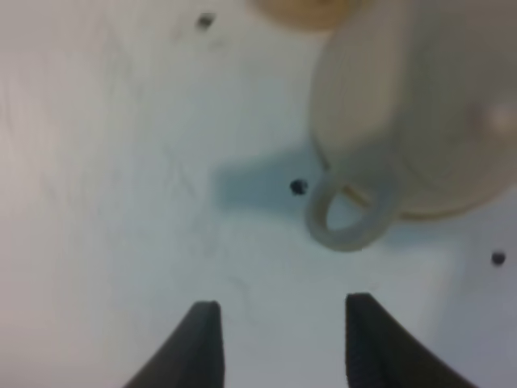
How far are the pincers' tips from the loop handle at (x=349, y=217)? Measure in centimeters. Just the number.
Answer: 12
